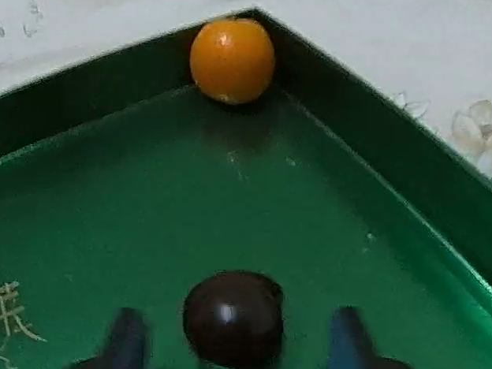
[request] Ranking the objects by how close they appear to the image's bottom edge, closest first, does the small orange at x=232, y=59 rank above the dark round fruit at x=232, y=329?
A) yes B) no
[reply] B
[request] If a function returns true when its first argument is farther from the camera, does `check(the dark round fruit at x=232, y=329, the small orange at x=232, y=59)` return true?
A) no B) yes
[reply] A
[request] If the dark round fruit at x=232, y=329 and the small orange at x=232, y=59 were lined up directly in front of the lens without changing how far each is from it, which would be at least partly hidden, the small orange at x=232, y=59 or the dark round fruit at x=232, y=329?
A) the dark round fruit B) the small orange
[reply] B
